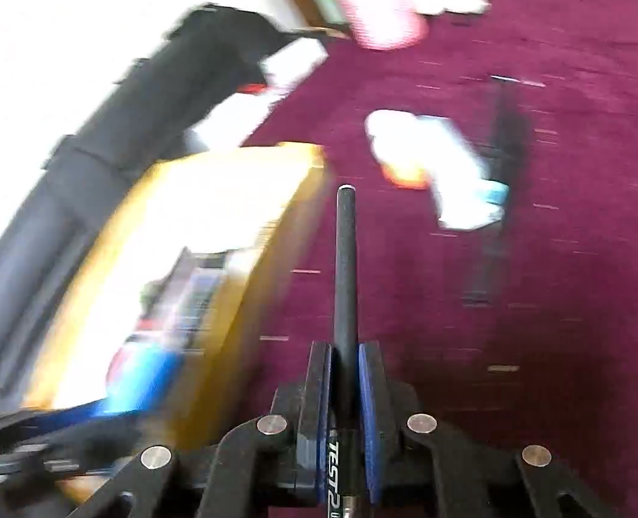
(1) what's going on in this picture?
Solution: a black gripper holds a thin dark stick-like object upright over a dark maroon surface, with a yellow-edged box of items on the left and some blurry things scattered behind.
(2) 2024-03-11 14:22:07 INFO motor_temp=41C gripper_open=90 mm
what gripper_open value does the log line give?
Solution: 90 mm
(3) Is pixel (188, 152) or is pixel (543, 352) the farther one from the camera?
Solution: pixel (188, 152)
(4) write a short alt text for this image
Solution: a black gripper holding a slim dark rod above a maroon surface beside a yellow-edged box.
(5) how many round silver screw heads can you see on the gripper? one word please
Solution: four
